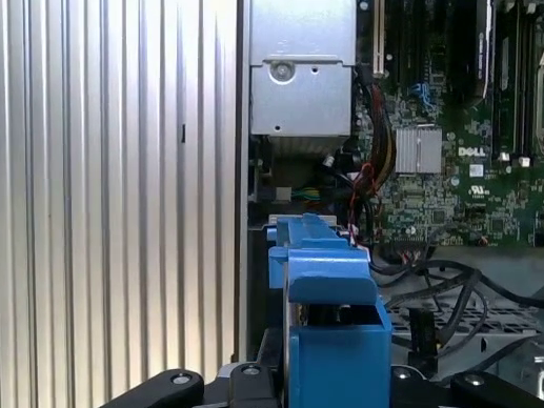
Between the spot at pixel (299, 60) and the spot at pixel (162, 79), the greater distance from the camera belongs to the spot at pixel (162, 79).
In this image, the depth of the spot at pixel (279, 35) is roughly 256 millimetres.
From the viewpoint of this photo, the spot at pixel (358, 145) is 394 millimetres away.
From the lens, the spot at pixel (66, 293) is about 419 millimetres away.
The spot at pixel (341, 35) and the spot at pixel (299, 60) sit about 30 millimetres from each other.
